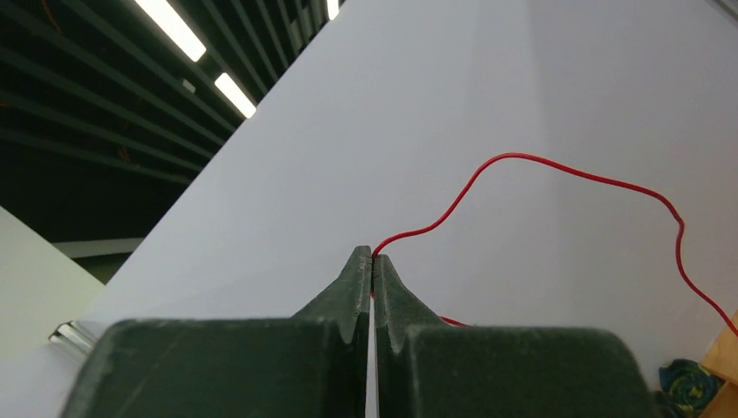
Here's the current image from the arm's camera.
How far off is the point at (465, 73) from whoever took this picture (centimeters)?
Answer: 68.7
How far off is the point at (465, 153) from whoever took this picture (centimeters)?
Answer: 68.0
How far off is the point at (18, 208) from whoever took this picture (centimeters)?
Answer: 185.3
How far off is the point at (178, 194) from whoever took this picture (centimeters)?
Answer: 303.6
